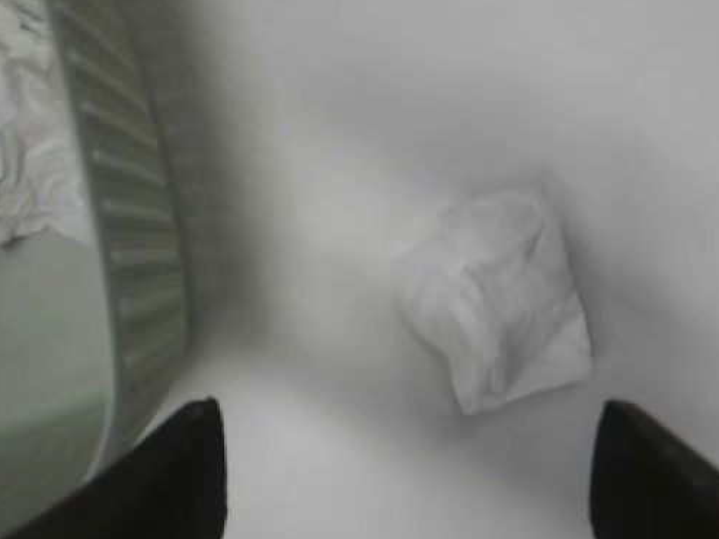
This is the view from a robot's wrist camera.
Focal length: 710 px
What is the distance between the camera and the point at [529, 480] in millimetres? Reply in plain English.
The camera is separated from the point at [529, 480] by 236 mm.
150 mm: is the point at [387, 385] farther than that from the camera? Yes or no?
yes
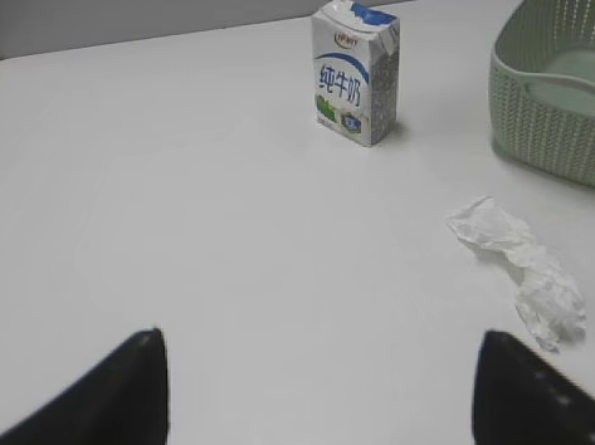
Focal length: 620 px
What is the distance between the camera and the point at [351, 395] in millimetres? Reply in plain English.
The camera is separated from the point at [351, 395] by 375 mm.
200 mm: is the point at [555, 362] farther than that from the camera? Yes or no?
yes
